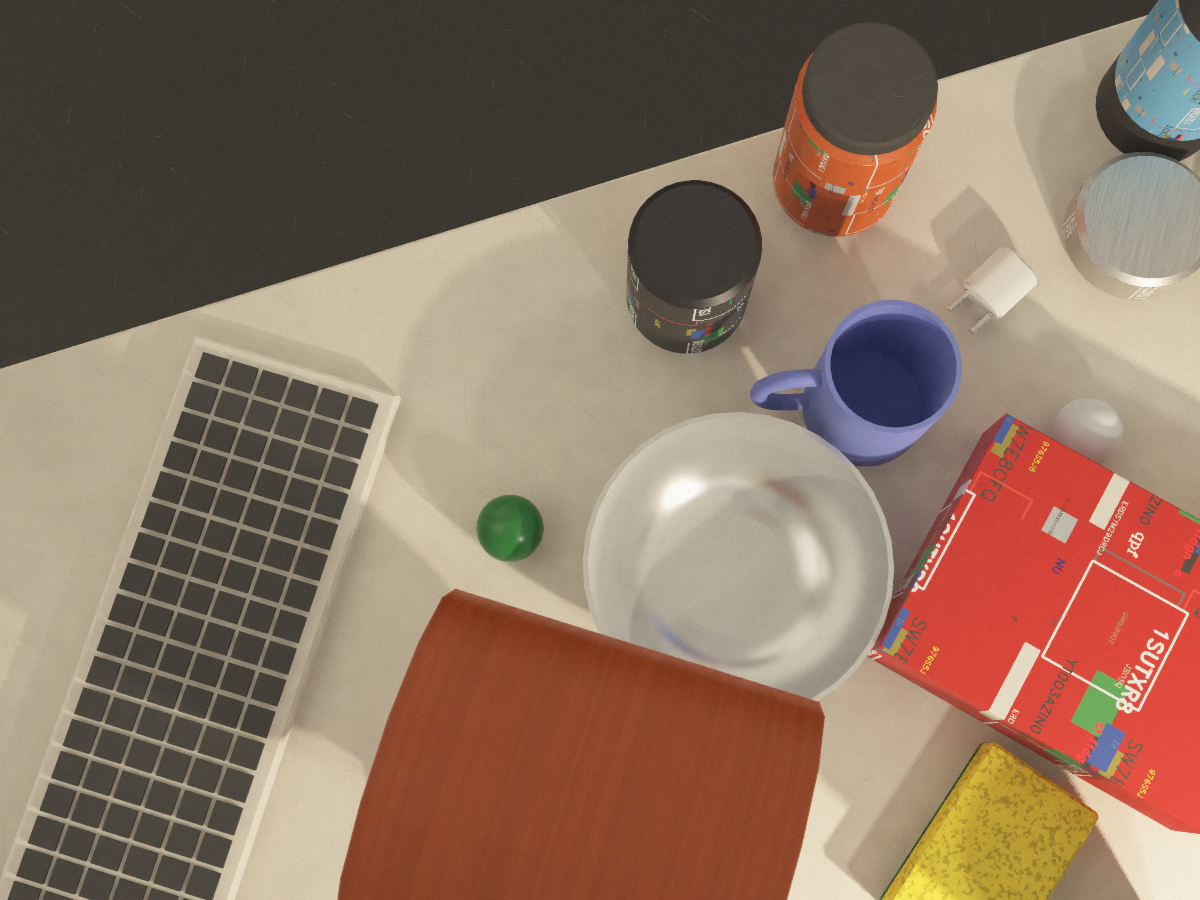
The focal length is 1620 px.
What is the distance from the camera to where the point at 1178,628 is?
89.7 cm

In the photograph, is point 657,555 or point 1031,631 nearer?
point 1031,631

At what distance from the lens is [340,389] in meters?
0.972

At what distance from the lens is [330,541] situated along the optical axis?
37.48 inches

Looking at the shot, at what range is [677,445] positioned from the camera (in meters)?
0.939

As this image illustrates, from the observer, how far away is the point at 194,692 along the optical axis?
3.072 ft

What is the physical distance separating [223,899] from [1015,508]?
19.68 inches

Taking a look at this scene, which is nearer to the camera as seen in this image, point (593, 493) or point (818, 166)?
point (818, 166)

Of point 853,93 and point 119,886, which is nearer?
point 853,93

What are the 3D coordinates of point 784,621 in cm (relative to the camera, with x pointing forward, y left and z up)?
(95.4, -10.9, -10.1)

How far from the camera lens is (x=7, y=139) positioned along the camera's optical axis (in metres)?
1.685

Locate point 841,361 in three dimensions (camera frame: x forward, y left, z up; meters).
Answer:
(0.983, -0.147, 0.054)

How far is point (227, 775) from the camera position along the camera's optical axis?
3.043 feet

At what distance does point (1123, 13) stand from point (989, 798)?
42.51 inches

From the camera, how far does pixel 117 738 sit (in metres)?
0.932

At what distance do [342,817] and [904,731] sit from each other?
33.2 centimetres

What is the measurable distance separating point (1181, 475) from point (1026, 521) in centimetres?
13.0
